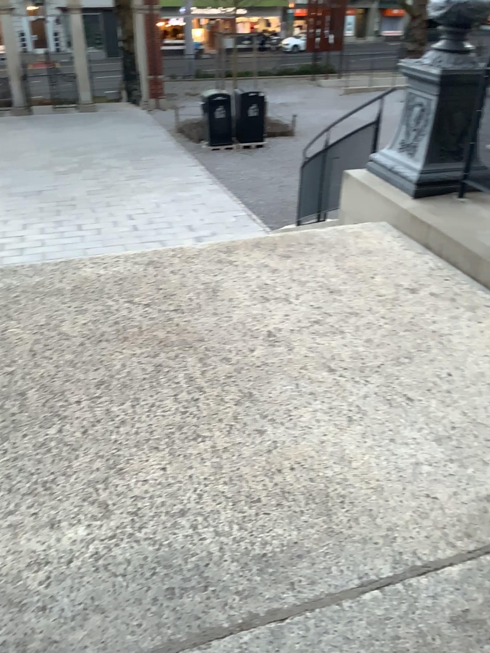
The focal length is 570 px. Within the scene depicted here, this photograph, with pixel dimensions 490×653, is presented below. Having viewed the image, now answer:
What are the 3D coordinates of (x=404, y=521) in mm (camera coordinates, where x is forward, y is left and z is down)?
(1718, -478, 585)

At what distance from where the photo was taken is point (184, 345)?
2552mm

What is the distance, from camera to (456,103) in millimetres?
3573

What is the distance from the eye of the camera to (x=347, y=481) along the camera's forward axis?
1855 mm

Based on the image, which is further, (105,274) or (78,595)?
(105,274)

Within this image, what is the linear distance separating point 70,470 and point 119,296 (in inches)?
48.7

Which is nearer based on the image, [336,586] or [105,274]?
[336,586]

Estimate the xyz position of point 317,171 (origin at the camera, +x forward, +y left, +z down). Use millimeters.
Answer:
(4400, -559, -1194)

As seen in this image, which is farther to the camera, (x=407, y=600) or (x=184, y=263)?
(x=184, y=263)

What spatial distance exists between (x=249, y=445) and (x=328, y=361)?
2.05 ft

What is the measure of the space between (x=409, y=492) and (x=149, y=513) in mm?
817

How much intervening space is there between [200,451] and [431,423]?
85cm

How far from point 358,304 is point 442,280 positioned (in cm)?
59

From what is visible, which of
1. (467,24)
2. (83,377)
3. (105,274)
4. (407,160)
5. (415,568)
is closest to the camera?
(415,568)

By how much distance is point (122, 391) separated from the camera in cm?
226

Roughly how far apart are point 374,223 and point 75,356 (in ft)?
7.64

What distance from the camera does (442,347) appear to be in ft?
8.35

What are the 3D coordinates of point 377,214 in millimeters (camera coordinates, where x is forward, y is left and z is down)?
(3920, -908, -766)

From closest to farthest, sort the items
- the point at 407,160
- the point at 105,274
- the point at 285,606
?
the point at 285,606, the point at 105,274, the point at 407,160

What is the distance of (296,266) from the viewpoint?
10.7 ft

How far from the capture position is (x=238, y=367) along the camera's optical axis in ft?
7.89

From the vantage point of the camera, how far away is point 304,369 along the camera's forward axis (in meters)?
2.39

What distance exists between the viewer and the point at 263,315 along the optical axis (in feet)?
9.14
